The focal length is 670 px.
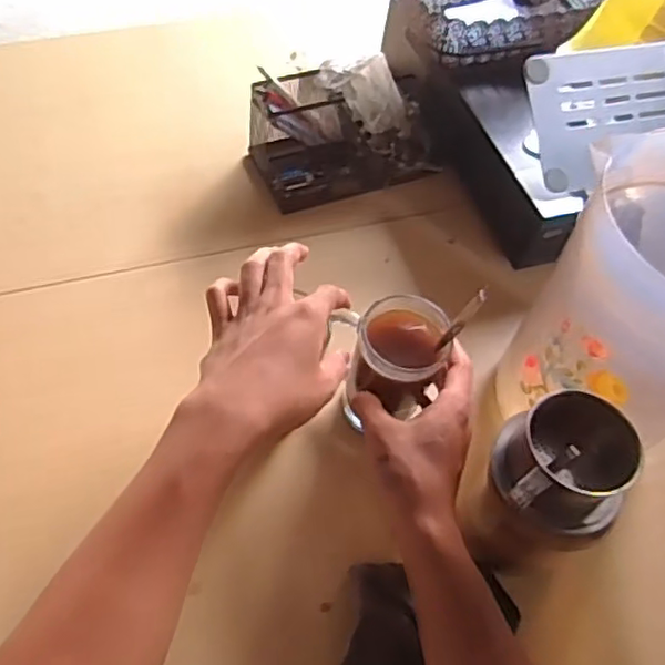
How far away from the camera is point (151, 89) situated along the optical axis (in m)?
0.811

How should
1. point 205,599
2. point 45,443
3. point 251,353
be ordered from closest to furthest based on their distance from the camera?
point 251,353, point 205,599, point 45,443

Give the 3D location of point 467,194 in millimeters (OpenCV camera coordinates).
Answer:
(141, -148, 737)

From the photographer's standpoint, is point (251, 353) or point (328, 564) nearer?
point (251, 353)

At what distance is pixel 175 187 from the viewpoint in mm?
745

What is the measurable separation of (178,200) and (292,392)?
38.2 centimetres

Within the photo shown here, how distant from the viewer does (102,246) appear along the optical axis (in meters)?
0.675

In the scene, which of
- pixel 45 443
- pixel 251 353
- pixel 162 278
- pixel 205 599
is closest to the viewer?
pixel 251 353

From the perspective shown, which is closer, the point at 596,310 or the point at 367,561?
the point at 596,310

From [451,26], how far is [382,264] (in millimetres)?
239

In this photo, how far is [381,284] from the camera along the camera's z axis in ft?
2.246

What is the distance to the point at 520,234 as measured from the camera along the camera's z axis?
682mm

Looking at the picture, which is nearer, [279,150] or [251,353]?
[251,353]

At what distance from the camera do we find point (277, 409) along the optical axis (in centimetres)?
41.3

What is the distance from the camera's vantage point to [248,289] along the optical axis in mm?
478

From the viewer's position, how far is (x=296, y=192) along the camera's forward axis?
0.722 meters

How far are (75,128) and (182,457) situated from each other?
0.572m

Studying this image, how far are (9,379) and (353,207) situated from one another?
0.393 metres

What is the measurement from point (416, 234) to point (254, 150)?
20.5 centimetres

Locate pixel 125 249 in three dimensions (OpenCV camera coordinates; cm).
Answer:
(-21.4, -8.5, 67.1)

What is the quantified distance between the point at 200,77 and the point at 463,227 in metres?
0.368

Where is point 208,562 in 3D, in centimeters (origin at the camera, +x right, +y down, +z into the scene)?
(-9.8, 17.9, 51.1)

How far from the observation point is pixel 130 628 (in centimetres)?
34.4
